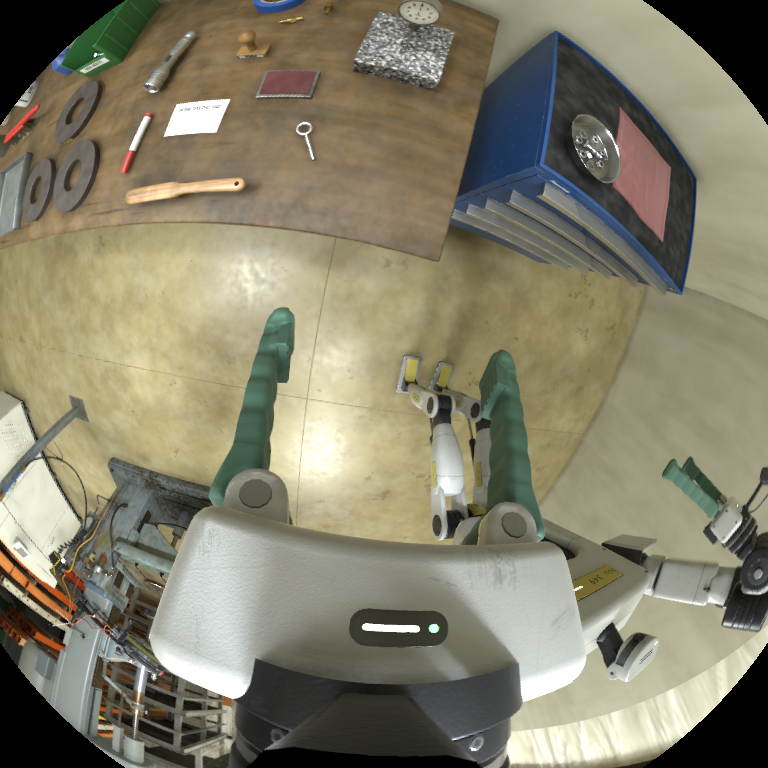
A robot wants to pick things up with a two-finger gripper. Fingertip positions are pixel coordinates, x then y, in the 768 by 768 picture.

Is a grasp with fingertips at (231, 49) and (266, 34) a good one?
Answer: Yes

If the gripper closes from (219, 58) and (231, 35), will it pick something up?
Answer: No

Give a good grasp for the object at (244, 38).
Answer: [[236, 51], [260, 33]]

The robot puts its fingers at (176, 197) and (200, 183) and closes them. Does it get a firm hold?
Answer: No

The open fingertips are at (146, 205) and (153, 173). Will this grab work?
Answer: No

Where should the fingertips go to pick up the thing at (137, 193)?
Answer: [[183, 203], [187, 178]]

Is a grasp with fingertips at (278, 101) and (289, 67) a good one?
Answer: Yes

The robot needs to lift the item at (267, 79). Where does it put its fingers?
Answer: [[279, 101], [291, 67]]

